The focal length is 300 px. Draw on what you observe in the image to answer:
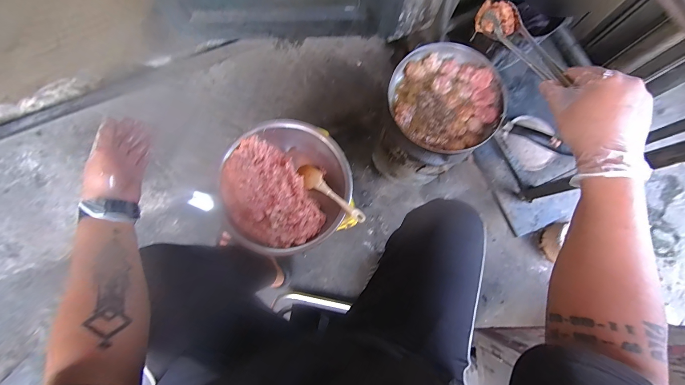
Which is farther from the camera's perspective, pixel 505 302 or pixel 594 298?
pixel 505 302

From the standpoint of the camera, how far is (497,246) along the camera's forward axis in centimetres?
104.5

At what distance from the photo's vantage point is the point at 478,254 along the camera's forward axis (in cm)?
55.3

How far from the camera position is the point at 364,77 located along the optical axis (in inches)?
42.66

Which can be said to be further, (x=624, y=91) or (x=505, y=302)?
(x=505, y=302)

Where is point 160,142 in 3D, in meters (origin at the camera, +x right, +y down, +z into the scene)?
(-0.612, -0.168, 1.007)

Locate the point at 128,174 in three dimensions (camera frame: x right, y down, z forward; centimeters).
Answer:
(-33.5, -2.7, 46.8)

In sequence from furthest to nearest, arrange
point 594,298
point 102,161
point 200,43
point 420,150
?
point 200,43 > point 420,150 > point 102,161 > point 594,298

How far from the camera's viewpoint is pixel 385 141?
0.845 m

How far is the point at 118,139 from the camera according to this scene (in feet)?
1.677

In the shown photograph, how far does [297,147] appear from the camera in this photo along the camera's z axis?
0.750m

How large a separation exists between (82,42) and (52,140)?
0.343 metres

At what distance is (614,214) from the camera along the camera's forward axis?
311 mm

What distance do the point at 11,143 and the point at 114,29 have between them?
0.494 m

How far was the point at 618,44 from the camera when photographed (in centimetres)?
90.3

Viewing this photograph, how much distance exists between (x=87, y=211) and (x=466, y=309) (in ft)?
2.047

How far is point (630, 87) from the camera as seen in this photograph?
323mm

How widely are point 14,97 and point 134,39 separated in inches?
16.18

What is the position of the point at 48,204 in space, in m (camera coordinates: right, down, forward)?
(-0.967, 0.040, 0.987)

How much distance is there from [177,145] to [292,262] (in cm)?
56.0

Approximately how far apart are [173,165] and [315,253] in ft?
1.889

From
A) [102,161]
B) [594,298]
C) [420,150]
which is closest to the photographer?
[594,298]

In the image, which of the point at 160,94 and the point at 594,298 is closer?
the point at 594,298
